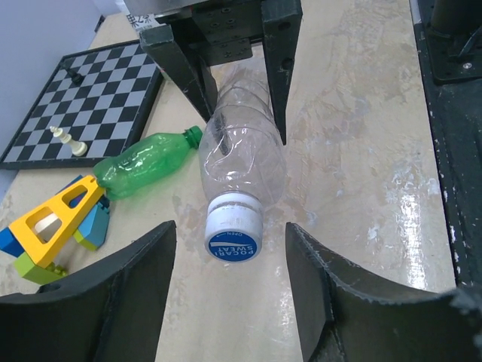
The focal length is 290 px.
Q1. Compared to the white cap at column 233, row 237, does the green bottle at column 156, row 156 lie to the left or the right in this wrist-camera image?
A: left
B: right
A1. A: left

Q2. Is the white cap at column 233, row 237 thinner than 1.4 centimetres in width?
A: Yes
B: No
A2. B: No

Q3. When the green bottle at column 156, row 156 is moved over to the white cap at column 233, row 237, does it end up farther from the camera or closer to it?
A: farther
B: closer
A3. B: closer

Q4. If the robot picked up the white cap at column 233, row 237, which way would it have to carry it in the image to reach the green bottle at column 156, row 156, down or up?
A: down
B: up
A4. B: up

